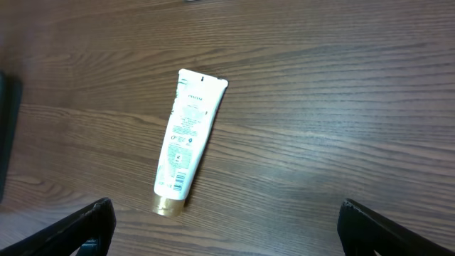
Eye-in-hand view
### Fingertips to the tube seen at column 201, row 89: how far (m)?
It measures 0.272 m.

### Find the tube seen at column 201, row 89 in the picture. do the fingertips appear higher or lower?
In the picture, the fingertips appear lower than the tube seen at column 201, row 89.

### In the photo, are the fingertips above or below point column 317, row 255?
The fingertips appear above point column 317, row 255 in the photo.

